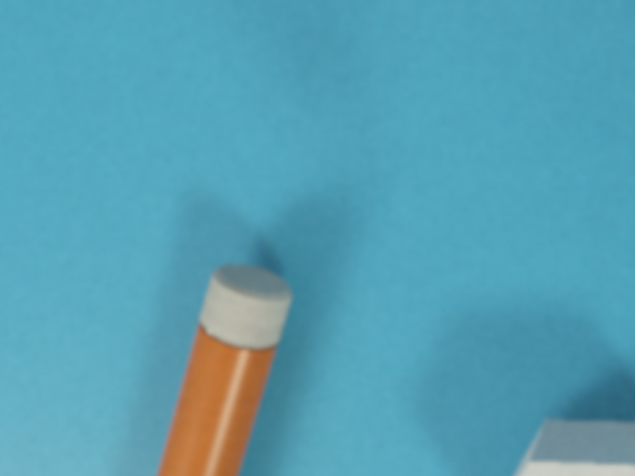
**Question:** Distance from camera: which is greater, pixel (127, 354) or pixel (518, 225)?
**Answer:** The farther one is pixel (127, 354).

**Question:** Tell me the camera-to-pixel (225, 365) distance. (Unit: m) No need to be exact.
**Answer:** Close to 0.21 m.

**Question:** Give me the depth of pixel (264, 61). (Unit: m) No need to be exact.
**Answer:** The depth is 0.21 m.

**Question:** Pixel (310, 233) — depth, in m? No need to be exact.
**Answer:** It's about 0.22 m away.

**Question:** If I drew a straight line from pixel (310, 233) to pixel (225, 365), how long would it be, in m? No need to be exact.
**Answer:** Roughly 0.03 m in a straight line.

